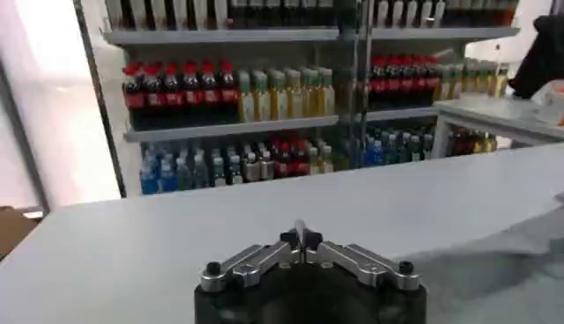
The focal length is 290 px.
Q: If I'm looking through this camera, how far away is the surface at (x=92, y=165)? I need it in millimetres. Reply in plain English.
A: The camera sees the surface at (x=92, y=165) at a depth of 1727 millimetres.
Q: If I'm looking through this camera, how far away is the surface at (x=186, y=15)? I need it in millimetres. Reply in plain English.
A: The camera sees the surface at (x=186, y=15) at a depth of 1078 millimetres.
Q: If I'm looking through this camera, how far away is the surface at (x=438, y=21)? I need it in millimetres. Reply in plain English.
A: The camera sees the surface at (x=438, y=21) at a depth of 1341 millimetres.
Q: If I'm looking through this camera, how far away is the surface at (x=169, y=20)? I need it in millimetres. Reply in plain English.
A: The camera sees the surface at (x=169, y=20) at a depth of 1081 millimetres.
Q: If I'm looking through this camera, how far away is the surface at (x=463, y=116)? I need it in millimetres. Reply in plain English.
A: The camera sees the surface at (x=463, y=116) at a depth of 1138 millimetres.
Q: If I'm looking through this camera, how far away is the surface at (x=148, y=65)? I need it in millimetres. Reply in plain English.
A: The camera sees the surface at (x=148, y=65) at a depth of 1206 millimetres.
